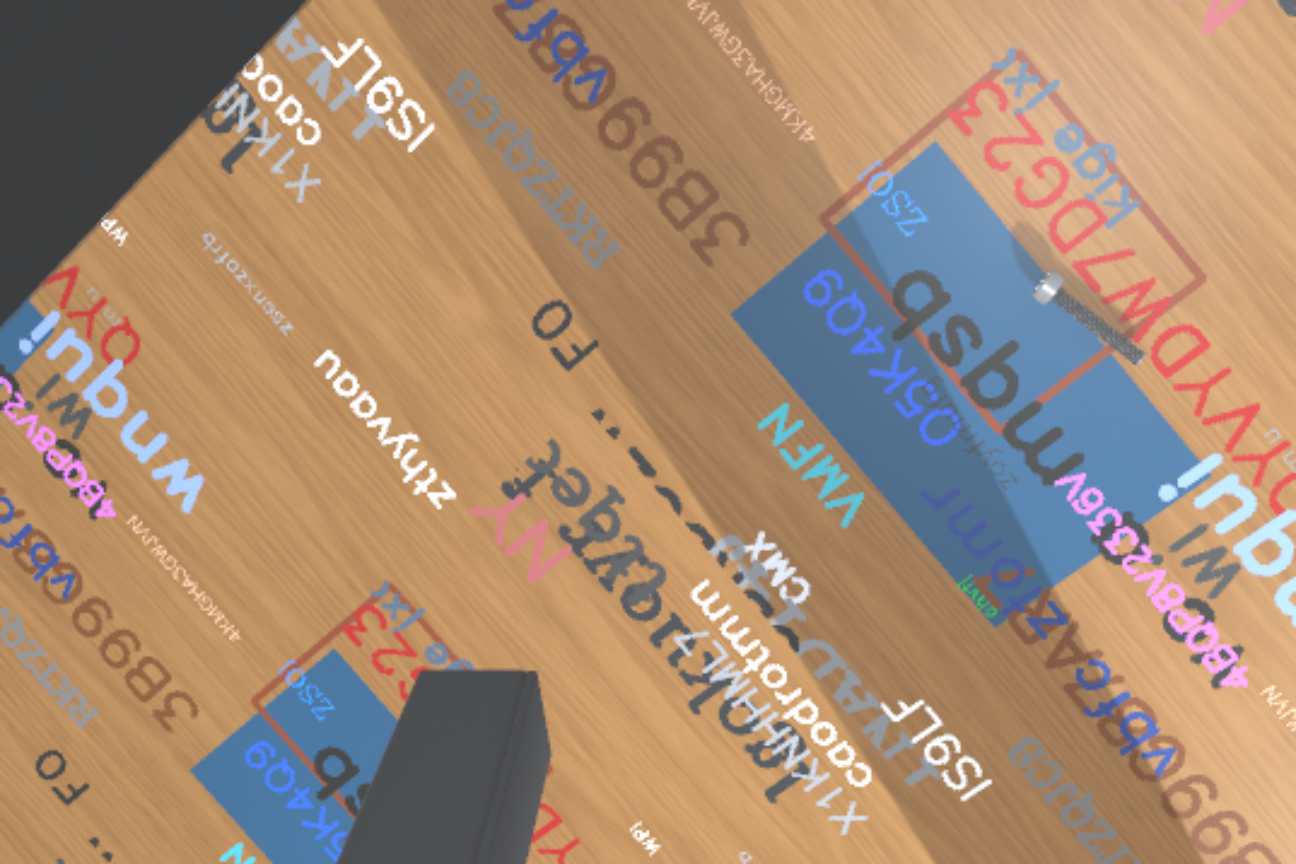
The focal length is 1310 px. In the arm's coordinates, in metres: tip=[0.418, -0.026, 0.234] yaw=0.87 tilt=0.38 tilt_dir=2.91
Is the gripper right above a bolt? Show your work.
Bolt: at (1084, 317)
Spot straight below the gripper: (1040, 246)
Gap right in the image ~ 0.013 m
Gap up in the image ~ -0.019 m
Image right, in the arm's axes = (cos(yaw), sin(yaw)) = (cos(0.87), sin(0.87)) = (0.645, 0.764)
Image up, in the arm's axes = (-sin(yaw), cos(yaw)) = (-0.764, 0.645)
Move = gap right * image right + gap up * image up = 0.013 * (0.645, 0.764) + (-0.019) * (-0.764, 0.645) = (0.023, -0.002) m
Goal = tip + move = (0.418, -0.026) + (0.023, -0.002) = (0.441, -0.028) m
Distance to move = sqrt(0.023**2 + (-0.002)**2) = 0.023 m
Lined up (within 0.02 m)? 0.023 >= 0.02, so no
